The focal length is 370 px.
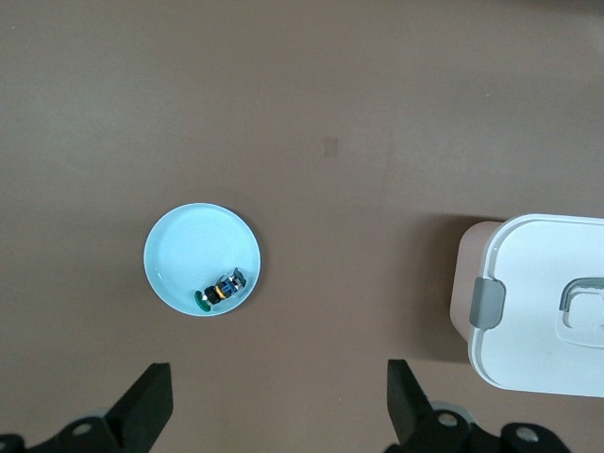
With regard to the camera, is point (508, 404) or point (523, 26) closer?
point (523, 26)

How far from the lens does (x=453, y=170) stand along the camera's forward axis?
0.587m

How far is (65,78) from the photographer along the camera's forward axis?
21.91 inches

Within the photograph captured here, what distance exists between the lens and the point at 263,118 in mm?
570

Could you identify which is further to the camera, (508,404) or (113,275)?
(508,404)

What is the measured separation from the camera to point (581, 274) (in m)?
0.452

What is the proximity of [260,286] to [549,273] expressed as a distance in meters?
0.411

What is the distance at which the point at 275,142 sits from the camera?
576 mm

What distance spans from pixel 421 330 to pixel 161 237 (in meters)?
0.459

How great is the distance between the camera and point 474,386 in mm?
638

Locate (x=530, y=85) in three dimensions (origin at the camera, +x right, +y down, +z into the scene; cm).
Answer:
(35.7, -23.0, 57.2)

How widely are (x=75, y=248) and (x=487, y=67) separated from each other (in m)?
0.719

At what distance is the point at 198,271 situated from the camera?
598mm

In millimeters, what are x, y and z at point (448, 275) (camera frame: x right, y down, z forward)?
(240, 74, 610)

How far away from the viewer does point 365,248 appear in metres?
0.602

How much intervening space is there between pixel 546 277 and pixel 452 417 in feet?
1.424

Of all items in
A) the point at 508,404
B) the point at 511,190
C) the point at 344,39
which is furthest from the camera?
the point at 508,404
